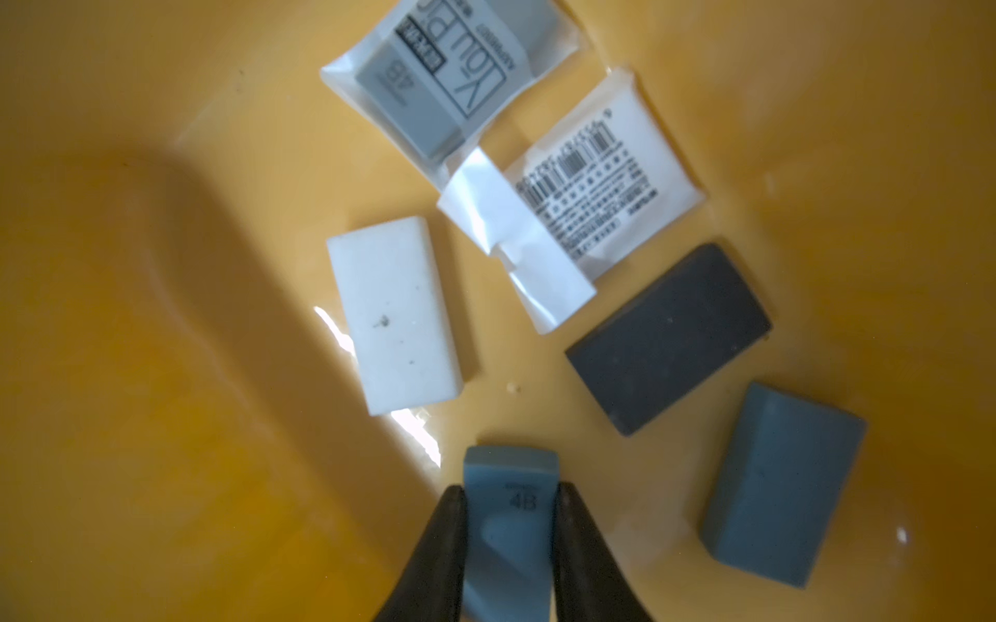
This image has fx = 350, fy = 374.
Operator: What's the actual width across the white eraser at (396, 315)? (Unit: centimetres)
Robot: It measures about 2.5cm.
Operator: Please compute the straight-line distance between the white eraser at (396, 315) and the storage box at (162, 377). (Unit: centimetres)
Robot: It's about 5.6cm.
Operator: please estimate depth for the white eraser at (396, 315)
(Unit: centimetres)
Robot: It's roughly 8.8cm from the lens.
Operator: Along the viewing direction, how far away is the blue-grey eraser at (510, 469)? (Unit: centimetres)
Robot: It's 8.7cm away.
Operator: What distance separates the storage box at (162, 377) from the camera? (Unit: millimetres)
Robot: Looks like 83mm.
